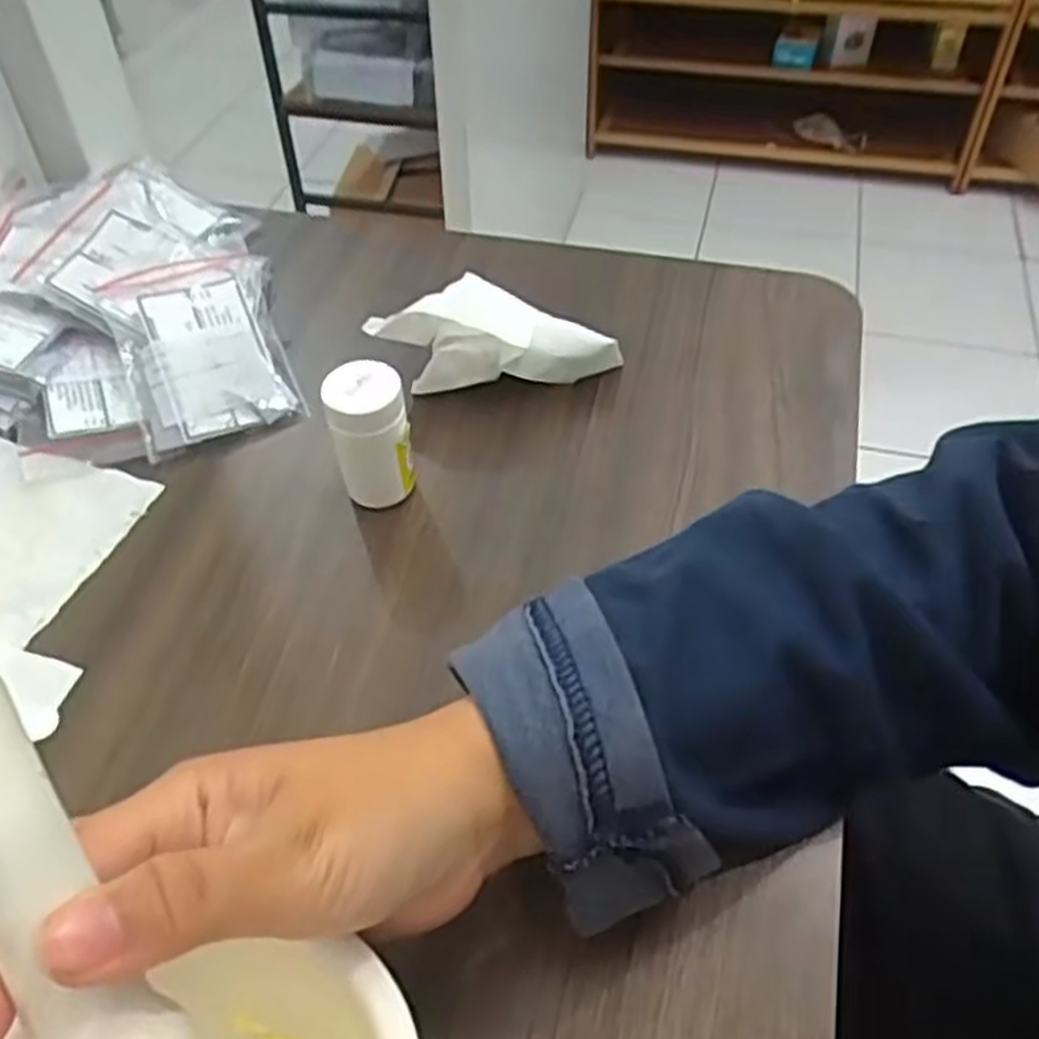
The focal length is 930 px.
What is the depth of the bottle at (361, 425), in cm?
35.6
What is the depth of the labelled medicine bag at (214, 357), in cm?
41.2
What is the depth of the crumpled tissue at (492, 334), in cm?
40.8
